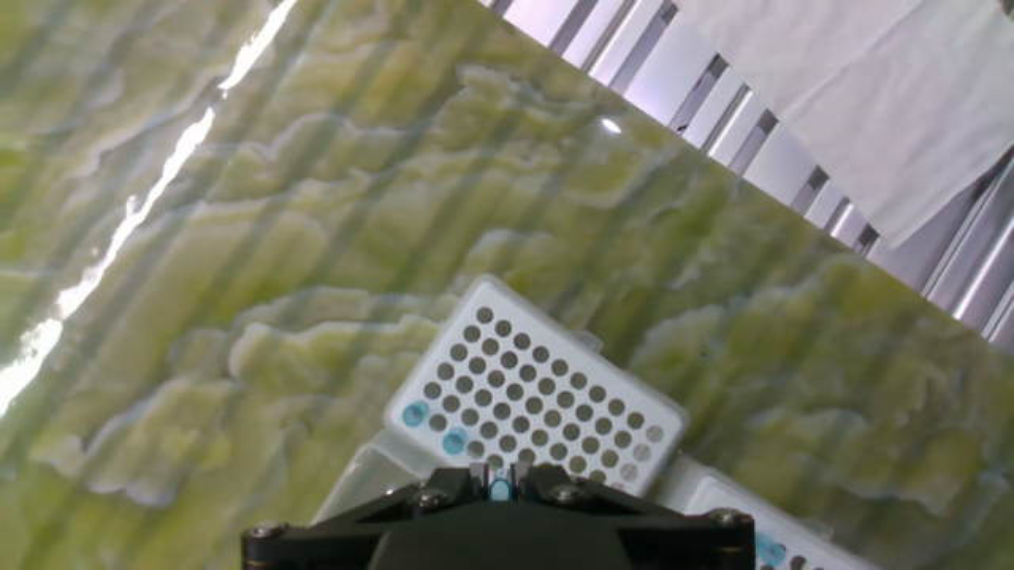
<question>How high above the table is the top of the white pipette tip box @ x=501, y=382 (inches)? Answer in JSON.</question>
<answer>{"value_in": 2.2}</answer>
